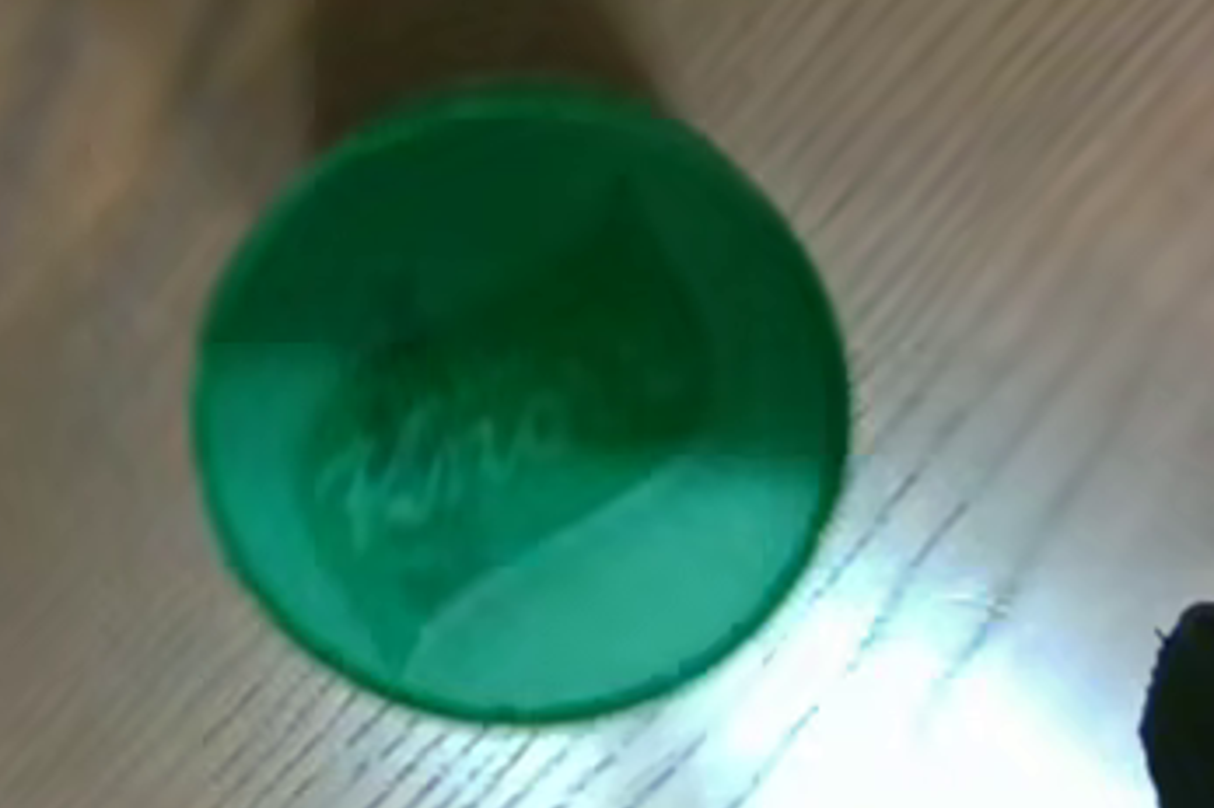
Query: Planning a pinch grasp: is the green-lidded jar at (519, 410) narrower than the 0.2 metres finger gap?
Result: Yep.
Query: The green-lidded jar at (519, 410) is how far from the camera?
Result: 11.0 centimetres.
